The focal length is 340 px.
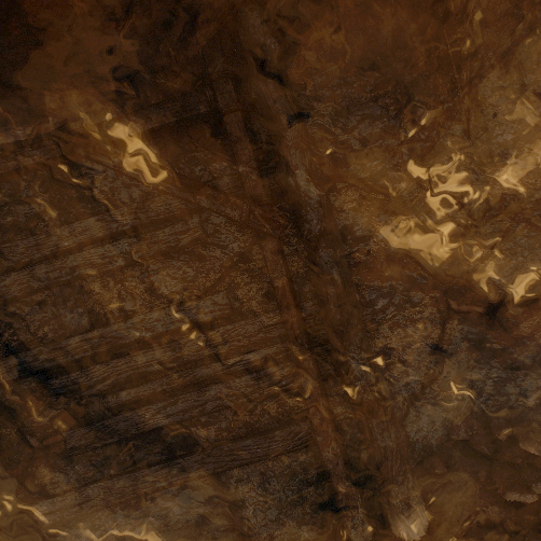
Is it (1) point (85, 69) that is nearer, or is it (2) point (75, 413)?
(1) point (85, 69)

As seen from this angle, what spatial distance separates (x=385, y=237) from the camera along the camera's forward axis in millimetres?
3553

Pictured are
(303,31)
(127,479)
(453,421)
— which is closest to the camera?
(303,31)

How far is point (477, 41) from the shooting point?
9.89 ft

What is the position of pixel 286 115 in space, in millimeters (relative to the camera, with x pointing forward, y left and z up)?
(2750, -133, 1278)

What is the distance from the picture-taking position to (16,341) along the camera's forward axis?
3566mm

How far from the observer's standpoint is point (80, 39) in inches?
100

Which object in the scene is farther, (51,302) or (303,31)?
(51,302)

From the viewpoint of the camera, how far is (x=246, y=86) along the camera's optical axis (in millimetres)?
3066

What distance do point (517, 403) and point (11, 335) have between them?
551 cm

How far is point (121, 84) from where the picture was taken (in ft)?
10.7

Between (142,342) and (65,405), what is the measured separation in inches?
49.4

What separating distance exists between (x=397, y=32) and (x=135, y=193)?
2.99m

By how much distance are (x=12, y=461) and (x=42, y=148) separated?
3122 millimetres

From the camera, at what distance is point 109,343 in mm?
3217

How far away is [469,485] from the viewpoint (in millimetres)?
3289

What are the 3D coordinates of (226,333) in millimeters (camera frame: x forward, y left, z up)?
(3178, 386, -557)

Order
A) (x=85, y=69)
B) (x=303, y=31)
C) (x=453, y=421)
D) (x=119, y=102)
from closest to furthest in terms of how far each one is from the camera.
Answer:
(x=85, y=69) < (x=303, y=31) < (x=119, y=102) < (x=453, y=421)

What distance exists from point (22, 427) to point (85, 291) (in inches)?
59.6

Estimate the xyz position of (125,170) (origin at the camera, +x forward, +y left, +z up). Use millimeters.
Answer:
(2739, 1148, 802)

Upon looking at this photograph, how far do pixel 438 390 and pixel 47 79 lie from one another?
4817 millimetres

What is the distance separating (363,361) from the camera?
2858 mm
